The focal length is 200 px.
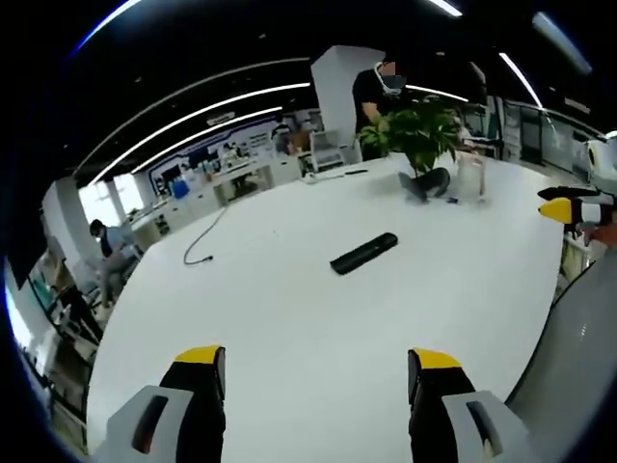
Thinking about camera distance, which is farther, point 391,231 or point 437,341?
point 391,231

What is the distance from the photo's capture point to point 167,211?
200.8 centimetres

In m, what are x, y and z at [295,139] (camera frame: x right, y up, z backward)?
(-0.332, 1.502, -2.546)

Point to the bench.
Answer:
(318, 328)

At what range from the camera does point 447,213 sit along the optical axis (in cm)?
45.7

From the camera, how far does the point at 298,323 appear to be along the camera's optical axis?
291 millimetres

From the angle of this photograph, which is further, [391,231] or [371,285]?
[391,231]

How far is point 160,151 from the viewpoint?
305.8 centimetres

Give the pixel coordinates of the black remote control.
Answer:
(363, 253)

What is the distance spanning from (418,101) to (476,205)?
0.397 metres

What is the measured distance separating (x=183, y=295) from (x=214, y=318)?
0.157 metres

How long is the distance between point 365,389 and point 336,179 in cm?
85.4

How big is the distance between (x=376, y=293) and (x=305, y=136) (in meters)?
2.782

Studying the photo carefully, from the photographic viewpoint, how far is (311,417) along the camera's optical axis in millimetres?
167

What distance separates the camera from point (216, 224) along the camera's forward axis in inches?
30.81

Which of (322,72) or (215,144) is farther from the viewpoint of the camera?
(215,144)

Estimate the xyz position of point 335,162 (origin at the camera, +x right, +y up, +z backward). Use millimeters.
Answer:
(209, 1131, -2554)

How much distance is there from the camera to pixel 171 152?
10.429 ft

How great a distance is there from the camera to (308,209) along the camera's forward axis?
2.161ft
